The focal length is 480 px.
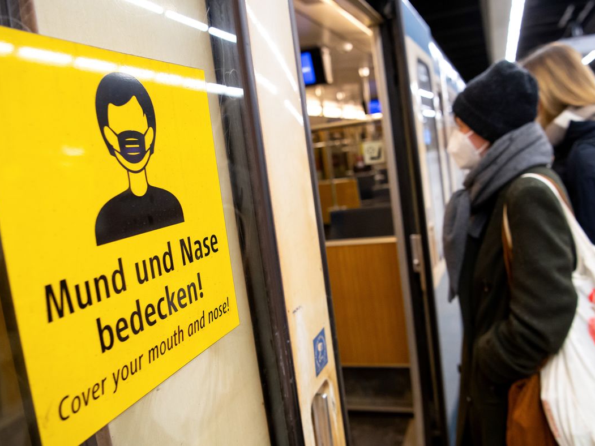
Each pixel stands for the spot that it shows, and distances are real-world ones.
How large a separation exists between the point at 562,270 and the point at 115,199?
115 cm

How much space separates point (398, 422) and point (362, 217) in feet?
4.60

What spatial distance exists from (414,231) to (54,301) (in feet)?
6.52

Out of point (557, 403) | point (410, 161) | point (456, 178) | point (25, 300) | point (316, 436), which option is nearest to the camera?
point (25, 300)

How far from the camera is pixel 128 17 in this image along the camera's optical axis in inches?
23.6

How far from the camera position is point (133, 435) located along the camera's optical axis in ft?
1.79

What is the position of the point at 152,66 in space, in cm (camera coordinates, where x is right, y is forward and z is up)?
(-18, 60, 19)

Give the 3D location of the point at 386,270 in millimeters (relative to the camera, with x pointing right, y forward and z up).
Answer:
(574, 3110, -309)

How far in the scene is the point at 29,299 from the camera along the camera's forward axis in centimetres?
41

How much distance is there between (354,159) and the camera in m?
6.72

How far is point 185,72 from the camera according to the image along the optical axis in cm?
67

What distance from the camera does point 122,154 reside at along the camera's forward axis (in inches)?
21.1

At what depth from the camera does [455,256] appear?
1588 millimetres

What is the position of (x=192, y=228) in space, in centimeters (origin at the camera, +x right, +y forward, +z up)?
(-14, 65, -1)

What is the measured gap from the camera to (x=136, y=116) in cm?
56

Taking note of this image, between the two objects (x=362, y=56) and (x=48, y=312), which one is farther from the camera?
(x=362, y=56)

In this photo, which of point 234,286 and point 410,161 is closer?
point 234,286

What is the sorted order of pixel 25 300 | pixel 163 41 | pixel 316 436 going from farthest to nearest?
pixel 316 436
pixel 163 41
pixel 25 300

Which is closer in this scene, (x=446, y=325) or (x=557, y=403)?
(x=557, y=403)

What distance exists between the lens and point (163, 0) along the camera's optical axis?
660 millimetres

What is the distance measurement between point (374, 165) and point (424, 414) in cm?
431

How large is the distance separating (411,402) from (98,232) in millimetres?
3000

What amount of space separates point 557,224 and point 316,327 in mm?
719
